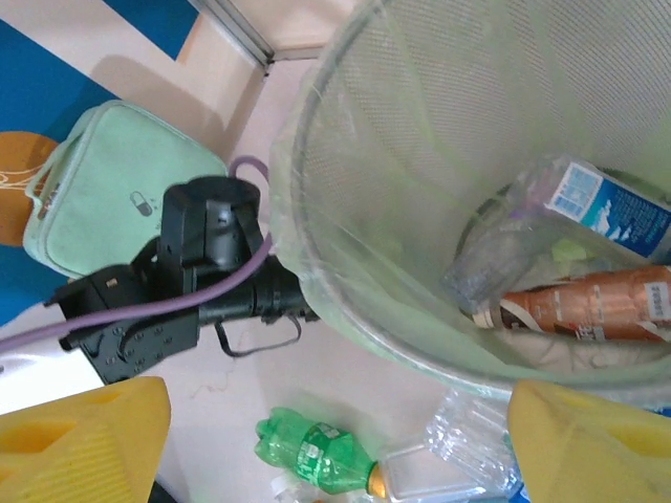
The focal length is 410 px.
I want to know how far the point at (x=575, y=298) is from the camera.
0.341 meters
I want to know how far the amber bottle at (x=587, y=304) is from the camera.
0.334 meters
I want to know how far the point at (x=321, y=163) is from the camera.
0.257 meters
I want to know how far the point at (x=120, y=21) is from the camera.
0.615 meters
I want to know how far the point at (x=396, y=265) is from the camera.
0.321 meters
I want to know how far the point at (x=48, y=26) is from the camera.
0.549 meters
